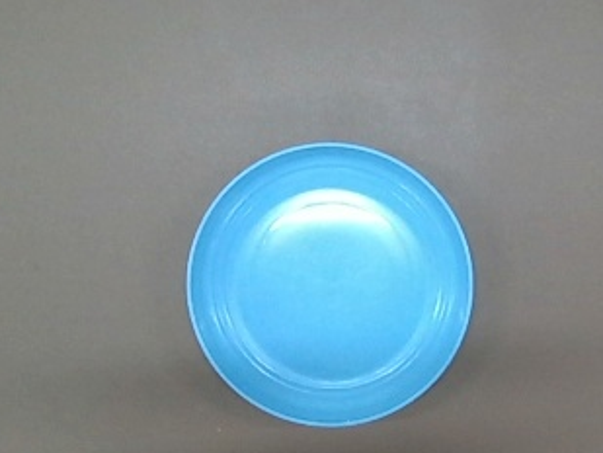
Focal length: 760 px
| camera depth of the spot at <281, 157> | 20.7 inches |
| range the spot at <297, 141> to the spot at <281, 157> | 1.0 inches |
| the spot at <371, 16> → the spot at <424, 366> length | 9.8 inches |
| the spot at <297, 141> depth (from camera) | 21.5 inches |
